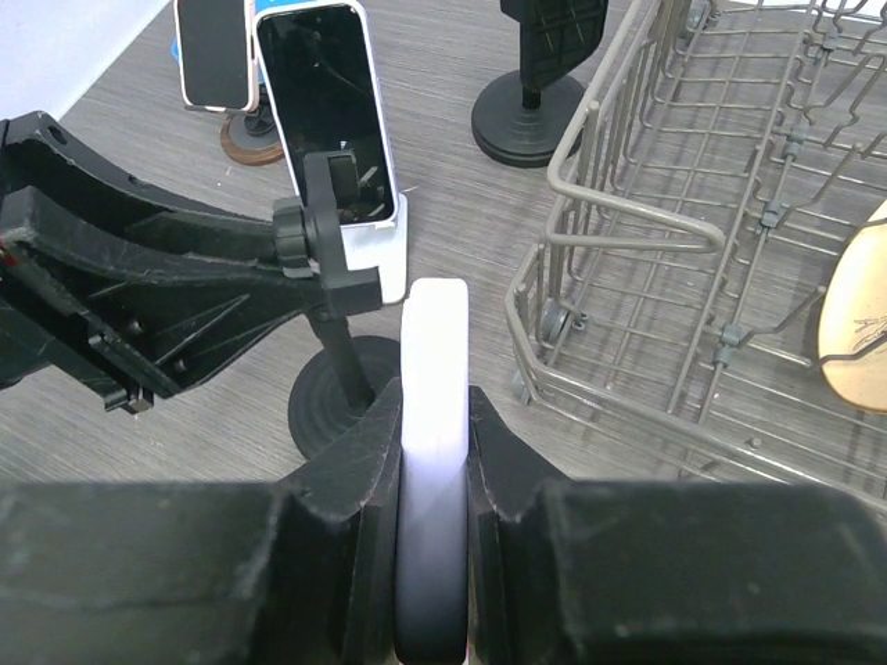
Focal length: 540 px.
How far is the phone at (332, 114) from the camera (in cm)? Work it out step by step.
True span ~ 7.4 cm
Edge pixels: (277, 125), (380, 106)
Span in pixels = sqrt((380 - 277)**2 + (125 - 106)**2) = 105 px
Depth = focal length * true span / span in pixels = 540 * 7.4 / 105 = 38.1 cm
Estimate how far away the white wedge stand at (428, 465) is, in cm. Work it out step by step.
True span ~ 1.1 cm
Edge pixels: (402, 465), (464, 466)
Span in pixels = sqrt((464 - 402)**2 + (466 - 465)**2) = 62 px
Depth = focal length * true span / span in pixels = 540 * 1.1 / 62 = 9.6 cm
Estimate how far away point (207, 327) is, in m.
0.227
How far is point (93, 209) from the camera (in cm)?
21.4
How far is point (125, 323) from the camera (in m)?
0.203
